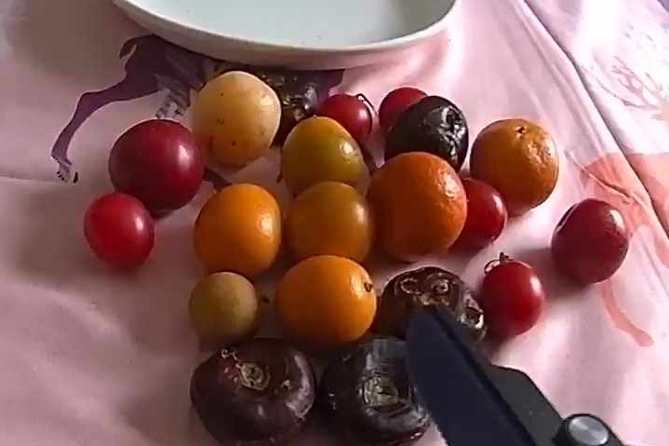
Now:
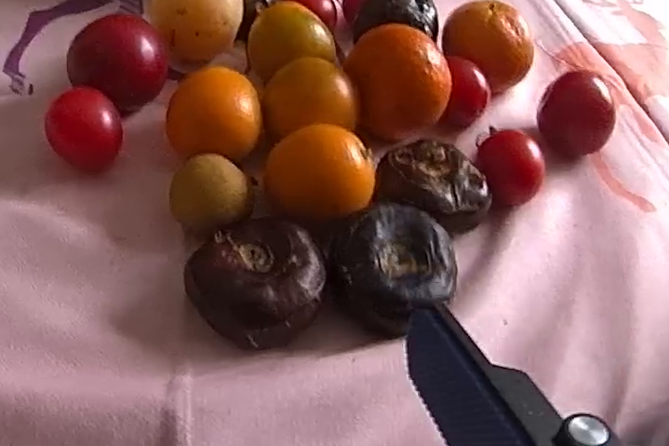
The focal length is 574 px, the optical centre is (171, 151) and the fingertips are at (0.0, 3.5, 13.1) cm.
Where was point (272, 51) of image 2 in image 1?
[302, 166]
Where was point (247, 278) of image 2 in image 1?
[242, 395]
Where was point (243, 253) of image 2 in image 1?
[243, 371]
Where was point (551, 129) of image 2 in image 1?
[562, 255]
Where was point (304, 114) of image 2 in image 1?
[320, 240]
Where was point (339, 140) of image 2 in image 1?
[345, 272]
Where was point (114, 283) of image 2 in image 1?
[131, 380]
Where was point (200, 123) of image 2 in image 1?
[223, 240]
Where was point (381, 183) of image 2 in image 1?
[382, 312]
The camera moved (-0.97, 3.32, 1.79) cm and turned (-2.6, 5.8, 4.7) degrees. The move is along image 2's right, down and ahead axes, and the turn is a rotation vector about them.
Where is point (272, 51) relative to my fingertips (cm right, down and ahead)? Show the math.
Match in image 1: (302, 166)
Lens distortion: small
Corrected for the turn = (302, 166) rotated by (2.6, -5.8, -4.7) degrees = (242, 132)
Shift in y = 132 - 51 = 81 px
Pixels from centre = 132 - 151 = -19 px
Depth = (focal length × move down - pixels from centre × move ahead) / shift = (574 × 3.32 - (-19) × 1.79) / 81 = (1905.68 - (-34.01)) / 81 = 1939.69 / 81 = 23.9 cm
Right of the camera = (x - centre x) × depth / focal length = (272 - 171) × 23.9 / 574 = 4.2 cm
Down from the camera = (y - centre y) × depth / focal length = (51 - 151) × 23.9 / 574 = -4.2 cm
From the fingertips = (right, down, depth) - fingertips = (4.2, -4.2, 23.9) - (0.0, 3.5, 13.1) = (4.2, -7.7, 10.8) cm
Would the fingertips close on that exact spot? no
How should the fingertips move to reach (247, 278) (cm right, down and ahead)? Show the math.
Match in image 1: (242, 395)
Lens distortion: too large to triangulate
Depth by eye ≈ 16.0 cm
Right of the camera = (x - centre x) × depth / focal length = (247 - 171) × 16.0 / 574 = 2.1 cm
Down from the camera = (y - centre y) × depth / focal length = (278 - 151) × 16.0 / 574 = 3.5 cm
From the fingertips = (right, down, depth) - fingertips = (2.1, 3.5, 16.0) - (0.0, 3.5, 13.1) = (2.1, 0.0, 2.9) cm
Would the fingertips close on that exact spot? no
